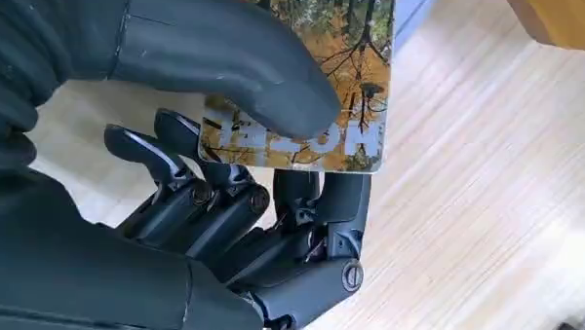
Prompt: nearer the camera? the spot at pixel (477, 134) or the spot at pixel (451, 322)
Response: The spot at pixel (477, 134).

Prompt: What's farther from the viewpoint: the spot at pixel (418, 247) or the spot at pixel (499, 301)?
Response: The spot at pixel (499, 301).

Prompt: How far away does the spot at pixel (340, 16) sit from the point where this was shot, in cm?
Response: 11.6 centimeters.

